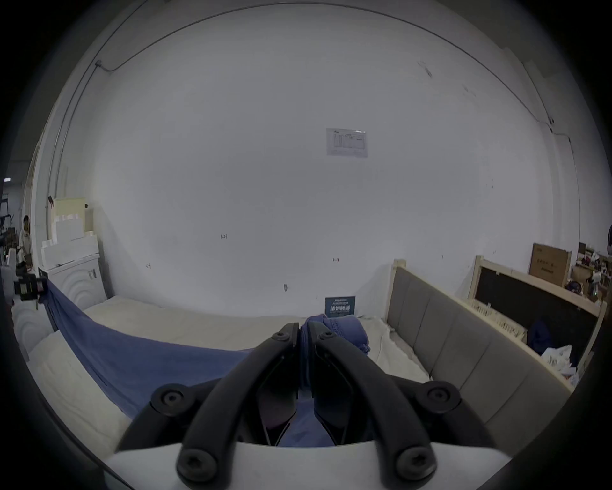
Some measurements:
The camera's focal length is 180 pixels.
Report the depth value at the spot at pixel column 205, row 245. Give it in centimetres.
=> Relative to the camera, the spot at pixel column 205, row 245 sits at a depth of 92.5 cm.
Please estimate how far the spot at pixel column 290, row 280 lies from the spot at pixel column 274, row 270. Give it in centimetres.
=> The real-world distance between the spot at pixel column 290, row 280 and the spot at pixel column 274, row 270 is approximately 10.4 cm.
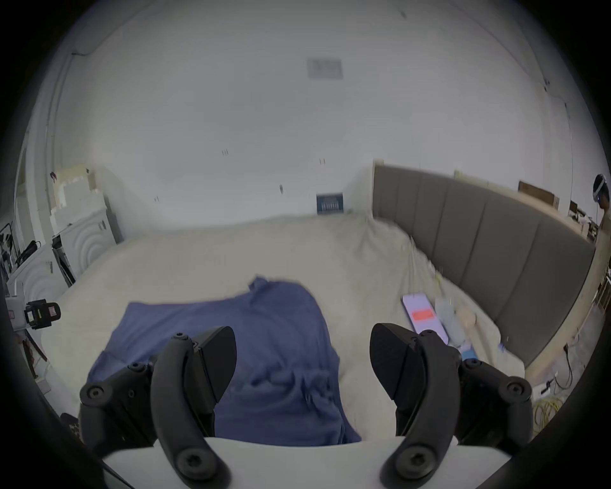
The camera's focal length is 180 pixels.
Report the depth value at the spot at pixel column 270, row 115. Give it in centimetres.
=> Relative to the camera, the spot at pixel column 270, row 115 sits at a depth of 89.9 cm.
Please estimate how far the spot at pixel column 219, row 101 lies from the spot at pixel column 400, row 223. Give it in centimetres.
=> The real-world distance between the spot at pixel column 219, row 101 and the spot at pixel column 400, row 223 is approximately 126.1 cm.
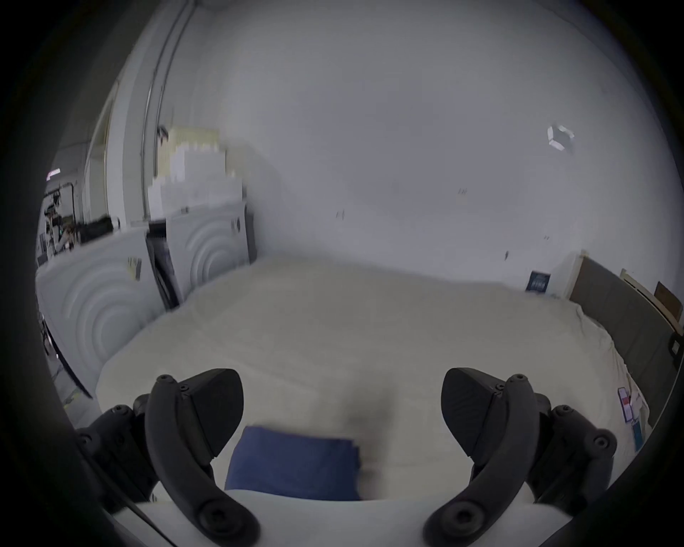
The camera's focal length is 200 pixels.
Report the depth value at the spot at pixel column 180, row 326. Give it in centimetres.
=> Relative to the camera, the spot at pixel column 180, row 326 sits at a depth of 53.5 cm.
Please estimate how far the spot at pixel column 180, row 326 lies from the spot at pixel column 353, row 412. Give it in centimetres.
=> The real-world distance between the spot at pixel column 180, row 326 and the spot at pixel column 353, row 412 is approximately 61.9 cm.
